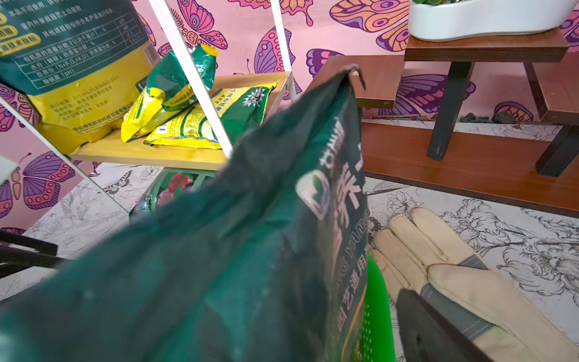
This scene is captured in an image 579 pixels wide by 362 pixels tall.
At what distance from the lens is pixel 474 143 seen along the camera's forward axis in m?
0.447

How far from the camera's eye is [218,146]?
25.7 centimetres

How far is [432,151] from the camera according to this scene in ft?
1.420

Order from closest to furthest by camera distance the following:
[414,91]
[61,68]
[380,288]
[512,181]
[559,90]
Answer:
[380,288] < [61,68] < [559,90] < [512,181] < [414,91]

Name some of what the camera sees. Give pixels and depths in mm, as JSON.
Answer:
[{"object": "shelf", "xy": [152, 154], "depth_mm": 285}, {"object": "cream work glove", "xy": [466, 273], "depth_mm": 305}]

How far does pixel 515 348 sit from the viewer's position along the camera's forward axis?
0.258m

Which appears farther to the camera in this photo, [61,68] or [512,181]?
[512,181]

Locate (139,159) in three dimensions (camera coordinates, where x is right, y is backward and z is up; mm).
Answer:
(-185, -287, 26)

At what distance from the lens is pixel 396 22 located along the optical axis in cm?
46.4

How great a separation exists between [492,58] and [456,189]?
0.683ft

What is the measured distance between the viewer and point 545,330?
0.260 metres

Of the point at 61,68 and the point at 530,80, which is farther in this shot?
the point at 530,80

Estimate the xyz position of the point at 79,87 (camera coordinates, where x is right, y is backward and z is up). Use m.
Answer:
(-0.256, -0.280, 0.106)

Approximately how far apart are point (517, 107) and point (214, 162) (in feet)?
2.077

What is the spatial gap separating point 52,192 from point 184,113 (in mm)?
667

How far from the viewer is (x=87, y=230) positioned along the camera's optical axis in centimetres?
52.2

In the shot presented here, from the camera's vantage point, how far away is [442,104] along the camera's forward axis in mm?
370

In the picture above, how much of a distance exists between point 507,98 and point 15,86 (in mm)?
805
